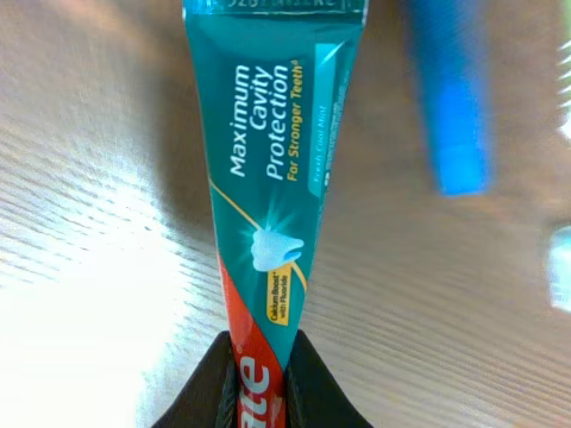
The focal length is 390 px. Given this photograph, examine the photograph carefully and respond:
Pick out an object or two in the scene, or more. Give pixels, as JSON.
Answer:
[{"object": "toothpaste tube", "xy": [274, 178]}]

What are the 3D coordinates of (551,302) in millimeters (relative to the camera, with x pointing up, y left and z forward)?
(-38, -113, 174)

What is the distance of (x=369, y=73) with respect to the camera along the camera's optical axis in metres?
0.134

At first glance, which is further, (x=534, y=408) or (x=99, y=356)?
(x=534, y=408)

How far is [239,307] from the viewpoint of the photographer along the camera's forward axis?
7.1 cm

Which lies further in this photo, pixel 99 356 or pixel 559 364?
pixel 559 364

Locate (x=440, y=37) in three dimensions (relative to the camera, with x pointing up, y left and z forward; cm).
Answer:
(6.0, -5.2, 13.5)

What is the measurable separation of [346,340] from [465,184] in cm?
7.6

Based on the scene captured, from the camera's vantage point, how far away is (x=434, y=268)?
15.9 centimetres

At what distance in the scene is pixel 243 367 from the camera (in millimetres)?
75

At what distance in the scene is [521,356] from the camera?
180mm

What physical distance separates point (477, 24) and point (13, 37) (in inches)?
5.93

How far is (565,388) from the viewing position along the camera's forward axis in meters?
0.189

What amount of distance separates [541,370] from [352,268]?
0.108 metres

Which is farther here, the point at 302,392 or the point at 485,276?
the point at 485,276

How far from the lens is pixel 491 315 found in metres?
0.171

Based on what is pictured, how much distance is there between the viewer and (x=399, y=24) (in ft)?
0.430
